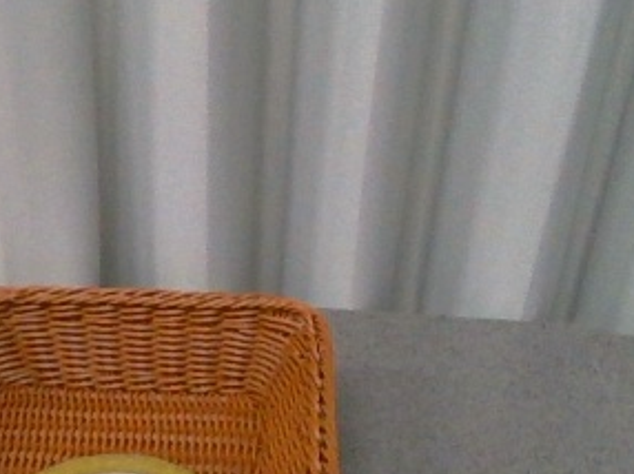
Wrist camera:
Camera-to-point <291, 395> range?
51.6 centimetres.
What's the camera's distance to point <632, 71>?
67.4 centimetres.
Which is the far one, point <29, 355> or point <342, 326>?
Point <342, 326>.
